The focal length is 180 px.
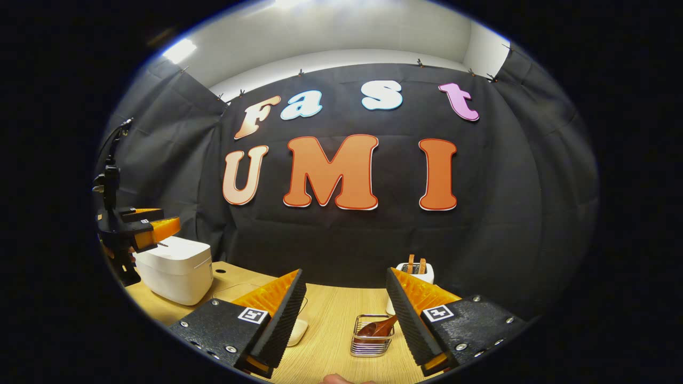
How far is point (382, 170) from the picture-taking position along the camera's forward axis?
0.61 m

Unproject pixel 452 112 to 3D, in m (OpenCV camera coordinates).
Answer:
(0.505, -0.440, 0.584)

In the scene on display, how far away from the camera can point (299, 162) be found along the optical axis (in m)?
0.66

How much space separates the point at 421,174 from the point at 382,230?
0.899 ft

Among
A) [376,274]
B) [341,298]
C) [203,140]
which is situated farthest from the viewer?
[203,140]

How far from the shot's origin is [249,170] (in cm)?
69.6

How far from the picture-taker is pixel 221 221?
2.521ft

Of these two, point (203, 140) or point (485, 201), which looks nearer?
point (485, 201)

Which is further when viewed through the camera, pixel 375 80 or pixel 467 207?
pixel 375 80

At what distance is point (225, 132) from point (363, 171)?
2.885 ft

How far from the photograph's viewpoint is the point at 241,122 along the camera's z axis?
0.77 metres

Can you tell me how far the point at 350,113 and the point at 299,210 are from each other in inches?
20.17

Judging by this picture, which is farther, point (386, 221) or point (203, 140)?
point (203, 140)

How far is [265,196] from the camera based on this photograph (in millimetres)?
679

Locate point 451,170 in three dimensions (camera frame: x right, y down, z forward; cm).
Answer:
(42.2, -11.5, 56.8)

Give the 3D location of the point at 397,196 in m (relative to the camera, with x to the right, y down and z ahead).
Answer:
(0.193, 0.001, 0.595)

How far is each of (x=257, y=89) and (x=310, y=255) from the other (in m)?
1.16

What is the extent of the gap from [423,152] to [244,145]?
2.749 feet

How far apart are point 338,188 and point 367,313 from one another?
50.6 cm

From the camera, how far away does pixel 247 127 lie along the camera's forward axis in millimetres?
745

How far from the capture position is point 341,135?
0.65 metres

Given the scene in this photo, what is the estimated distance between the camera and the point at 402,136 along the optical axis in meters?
0.61

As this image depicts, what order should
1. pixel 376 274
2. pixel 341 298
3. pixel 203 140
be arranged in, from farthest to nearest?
pixel 203 140 → pixel 376 274 → pixel 341 298
